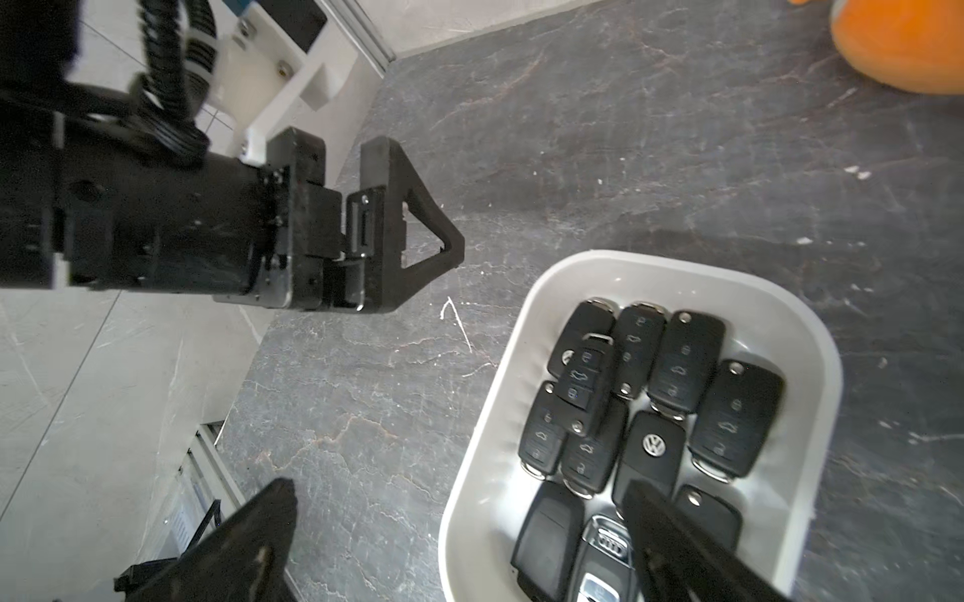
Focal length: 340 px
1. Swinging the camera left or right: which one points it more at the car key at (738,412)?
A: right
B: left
A
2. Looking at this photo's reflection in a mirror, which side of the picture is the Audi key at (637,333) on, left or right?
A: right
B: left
B
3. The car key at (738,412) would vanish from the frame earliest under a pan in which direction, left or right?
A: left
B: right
A
